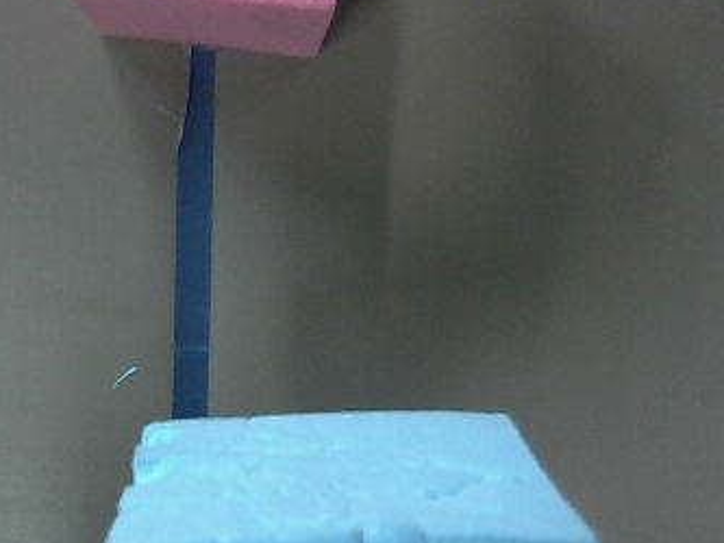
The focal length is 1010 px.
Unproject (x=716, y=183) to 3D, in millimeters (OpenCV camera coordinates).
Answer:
(96, -24, 287)

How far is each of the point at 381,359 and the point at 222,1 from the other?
4.36 inches

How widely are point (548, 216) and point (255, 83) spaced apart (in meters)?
0.09

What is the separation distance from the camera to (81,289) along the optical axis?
26.8cm

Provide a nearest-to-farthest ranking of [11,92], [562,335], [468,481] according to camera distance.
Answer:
1. [468,481]
2. [11,92]
3. [562,335]

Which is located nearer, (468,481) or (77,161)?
(468,481)

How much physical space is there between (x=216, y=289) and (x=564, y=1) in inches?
4.80

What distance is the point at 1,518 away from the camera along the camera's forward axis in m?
0.27

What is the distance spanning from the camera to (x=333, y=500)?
134mm

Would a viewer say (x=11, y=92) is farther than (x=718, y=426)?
No

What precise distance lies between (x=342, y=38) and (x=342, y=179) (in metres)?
0.04

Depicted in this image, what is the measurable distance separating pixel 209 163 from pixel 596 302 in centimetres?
11.3

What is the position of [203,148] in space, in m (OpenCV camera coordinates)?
(-0.043, -0.033, 0.270)

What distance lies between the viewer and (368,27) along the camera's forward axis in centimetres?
27.4

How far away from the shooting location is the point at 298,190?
27.4cm

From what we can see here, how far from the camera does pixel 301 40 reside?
24.7 centimetres

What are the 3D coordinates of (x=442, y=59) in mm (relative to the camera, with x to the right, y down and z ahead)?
(21, -57, 277)

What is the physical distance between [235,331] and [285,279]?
20 millimetres

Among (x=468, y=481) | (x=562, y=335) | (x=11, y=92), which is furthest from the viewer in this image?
(x=562, y=335)

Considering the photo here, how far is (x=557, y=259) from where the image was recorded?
11.15 inches

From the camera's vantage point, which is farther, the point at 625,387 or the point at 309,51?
the point at 625,387

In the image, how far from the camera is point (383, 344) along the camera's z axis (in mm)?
279

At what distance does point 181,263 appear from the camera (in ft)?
0.89
